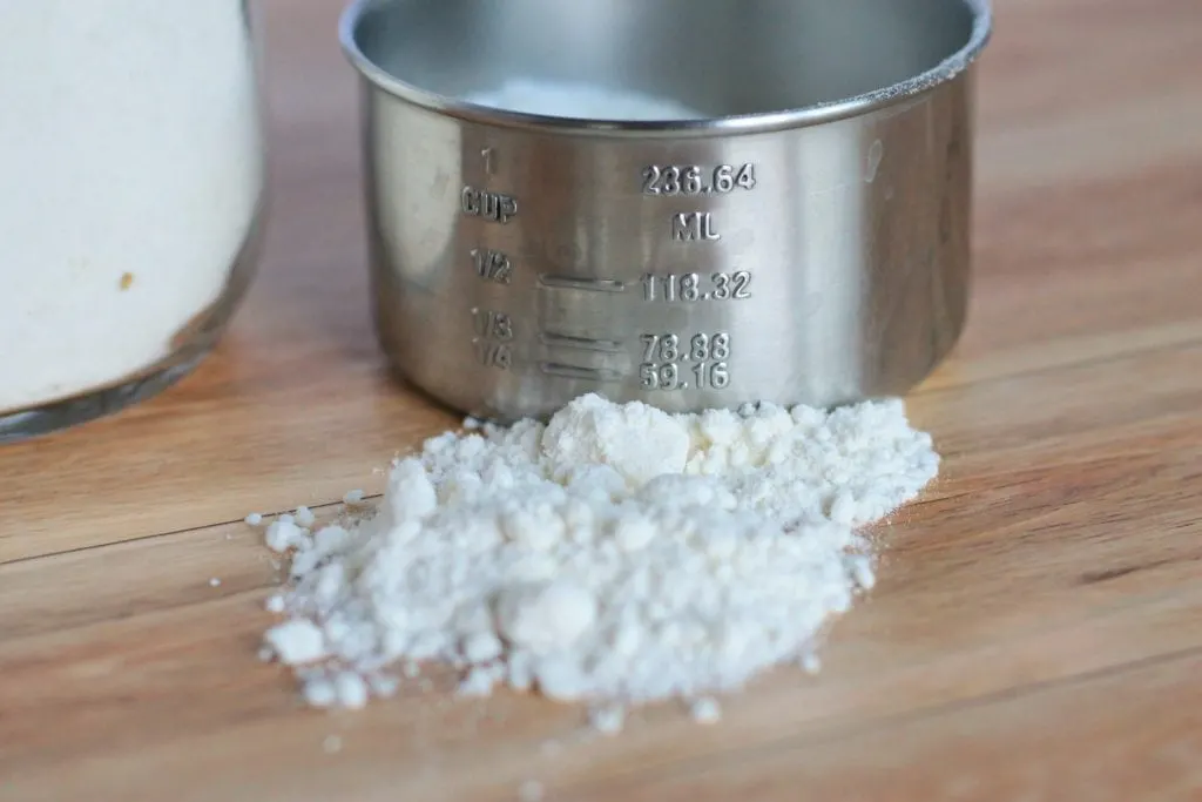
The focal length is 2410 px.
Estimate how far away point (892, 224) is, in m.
0.330
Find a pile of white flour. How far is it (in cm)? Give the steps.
Location: (598, 554)
Opposite edges: (265, 637), (934, 472)
Span in pixels = sqrt((934 - 265)^2 + (637 - 472)^2) = 689 px
Actual span: about 8.5 cm
Depth = focal length * actual span / span in pixels = 2410 * 8.5 / 689 = 29.7 cm
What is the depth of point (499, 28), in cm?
38.1
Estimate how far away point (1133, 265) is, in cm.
39.1
